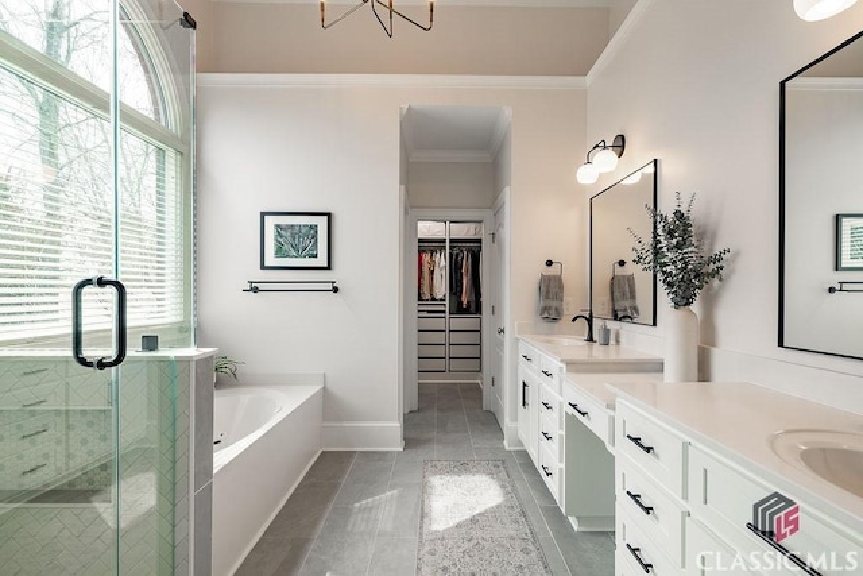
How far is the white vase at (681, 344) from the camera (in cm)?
167.2
